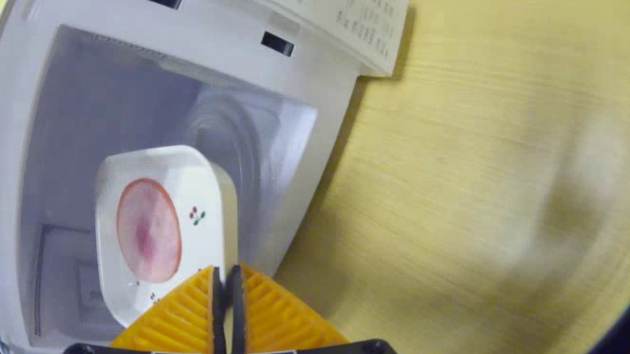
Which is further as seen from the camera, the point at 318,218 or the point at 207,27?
the point at 318,218

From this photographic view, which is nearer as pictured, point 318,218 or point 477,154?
point 477,154

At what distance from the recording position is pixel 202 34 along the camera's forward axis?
0.137m

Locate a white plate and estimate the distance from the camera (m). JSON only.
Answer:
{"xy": [193, 179], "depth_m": 0.163}

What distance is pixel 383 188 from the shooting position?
223 mm

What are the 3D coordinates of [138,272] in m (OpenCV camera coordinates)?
(-0.122, 0.085, 0.189)

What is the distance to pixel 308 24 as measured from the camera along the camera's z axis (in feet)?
0.465

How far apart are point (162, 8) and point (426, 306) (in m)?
0.254

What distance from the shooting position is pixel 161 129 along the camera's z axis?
39.2 centimetres

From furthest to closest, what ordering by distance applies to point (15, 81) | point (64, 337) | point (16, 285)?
point (64, 337) → point (16, 285) → point (15, 81)

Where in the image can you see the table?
(510, 83)

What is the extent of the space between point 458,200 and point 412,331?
10.3 centimetres

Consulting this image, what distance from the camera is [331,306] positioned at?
23.4cm

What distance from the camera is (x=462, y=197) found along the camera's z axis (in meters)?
0.180

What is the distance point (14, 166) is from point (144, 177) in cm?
8.9

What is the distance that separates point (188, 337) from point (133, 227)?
137mm

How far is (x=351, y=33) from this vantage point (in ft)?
0.516

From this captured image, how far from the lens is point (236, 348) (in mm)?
81

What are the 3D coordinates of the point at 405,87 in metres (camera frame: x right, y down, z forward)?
(0.072, -0.072, 0.217)
